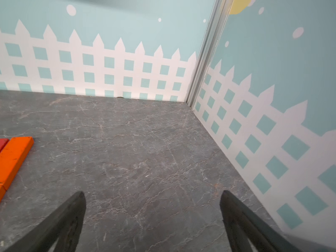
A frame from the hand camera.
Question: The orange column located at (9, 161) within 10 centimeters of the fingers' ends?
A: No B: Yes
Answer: A

